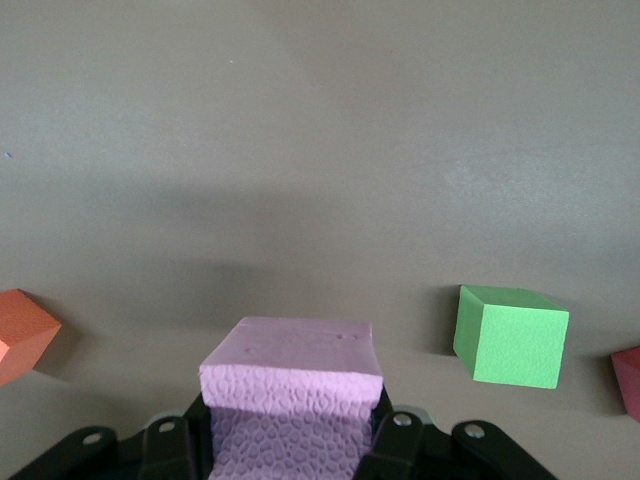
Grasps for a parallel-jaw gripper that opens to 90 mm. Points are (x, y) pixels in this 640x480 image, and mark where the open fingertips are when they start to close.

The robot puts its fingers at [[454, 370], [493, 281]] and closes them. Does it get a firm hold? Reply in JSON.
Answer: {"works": true}

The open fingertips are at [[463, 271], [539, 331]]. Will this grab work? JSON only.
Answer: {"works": false, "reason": "finger_hits_object"}

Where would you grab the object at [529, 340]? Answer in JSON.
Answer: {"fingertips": [[463, 378], [483, 276]]}

